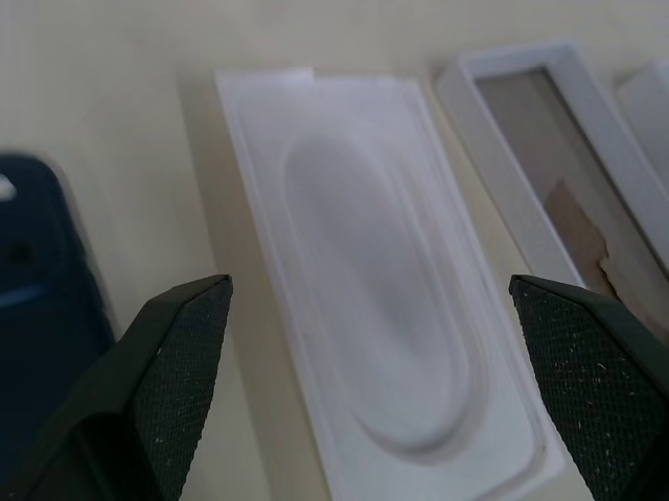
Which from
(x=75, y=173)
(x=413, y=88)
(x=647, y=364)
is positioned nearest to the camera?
(x=647, y=364)

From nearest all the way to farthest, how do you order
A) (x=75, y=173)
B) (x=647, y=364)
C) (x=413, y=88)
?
(x=647, y=364), (x=75, y=173), (x=413, y=88)

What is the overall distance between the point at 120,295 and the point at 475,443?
5.25 inches

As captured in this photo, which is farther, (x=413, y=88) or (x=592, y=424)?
(x=413, y=88)

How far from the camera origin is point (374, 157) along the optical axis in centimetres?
17.7

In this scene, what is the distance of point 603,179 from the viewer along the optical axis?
23.2 centimetres

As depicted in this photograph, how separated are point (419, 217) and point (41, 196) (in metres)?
0.14

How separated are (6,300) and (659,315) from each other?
0.27m

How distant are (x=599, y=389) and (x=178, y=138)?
146 mm

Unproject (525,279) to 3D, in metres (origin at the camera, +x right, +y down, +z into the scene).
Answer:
(0.045, 0.006, 0.097)

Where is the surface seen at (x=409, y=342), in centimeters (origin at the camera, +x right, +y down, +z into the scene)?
(2.8, 3.4, 15.5)

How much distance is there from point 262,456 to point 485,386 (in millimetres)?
89

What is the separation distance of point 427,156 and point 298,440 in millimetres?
130

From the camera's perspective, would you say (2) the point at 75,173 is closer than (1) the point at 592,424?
No

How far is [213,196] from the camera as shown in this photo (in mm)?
147

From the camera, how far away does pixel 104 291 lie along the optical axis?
12.5 cm

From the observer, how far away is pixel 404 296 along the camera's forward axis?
0.527 ft

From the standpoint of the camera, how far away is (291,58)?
0.597ft

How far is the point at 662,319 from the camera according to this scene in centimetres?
20.4

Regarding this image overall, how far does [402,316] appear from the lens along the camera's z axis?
15.7 cm

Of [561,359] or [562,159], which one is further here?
[562,159]

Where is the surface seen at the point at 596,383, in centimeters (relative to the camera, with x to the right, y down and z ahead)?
(4.5, 2.3, 7.0)

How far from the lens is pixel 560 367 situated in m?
0.08
